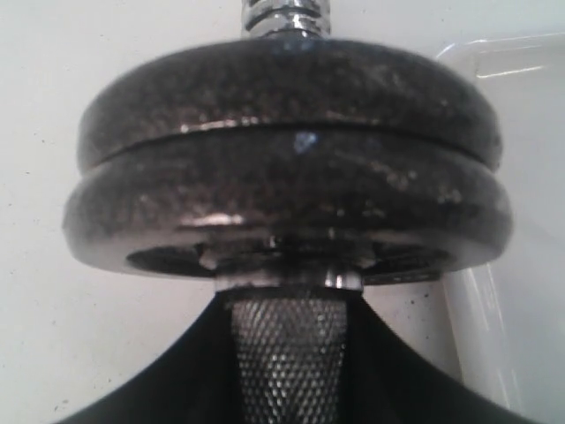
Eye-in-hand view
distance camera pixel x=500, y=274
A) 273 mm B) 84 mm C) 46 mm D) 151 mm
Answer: D) 151 mm
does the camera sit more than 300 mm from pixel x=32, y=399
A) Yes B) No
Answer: B) No
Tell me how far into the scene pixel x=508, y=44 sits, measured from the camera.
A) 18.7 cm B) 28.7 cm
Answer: A) 18.7 cm
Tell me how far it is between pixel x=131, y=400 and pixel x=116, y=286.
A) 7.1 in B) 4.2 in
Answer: B) 4.2 in
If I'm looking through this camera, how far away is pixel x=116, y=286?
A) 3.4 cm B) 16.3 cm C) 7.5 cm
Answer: B) 16.3 cm
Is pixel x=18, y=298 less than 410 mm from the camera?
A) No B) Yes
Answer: B) Yes
